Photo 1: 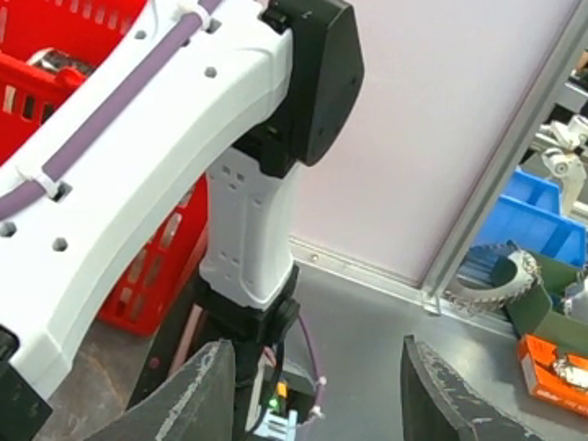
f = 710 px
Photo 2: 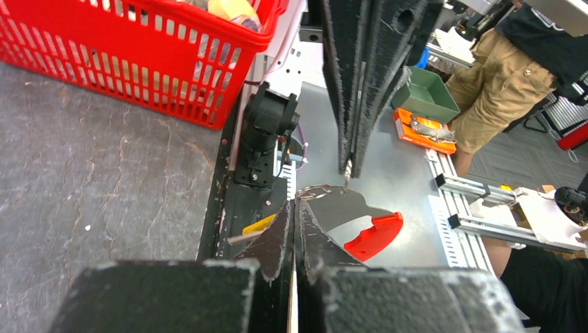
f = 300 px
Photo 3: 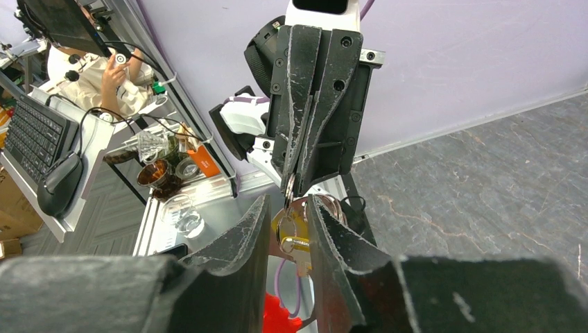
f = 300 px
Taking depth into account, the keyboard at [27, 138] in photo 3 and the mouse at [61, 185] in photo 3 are 221 millimetres apart.
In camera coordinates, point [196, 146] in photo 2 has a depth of 549 millimetres.
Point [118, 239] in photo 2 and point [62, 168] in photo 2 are 143 millimetres apart.
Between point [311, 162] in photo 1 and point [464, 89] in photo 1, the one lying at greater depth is point [464, 89] in photo 1.
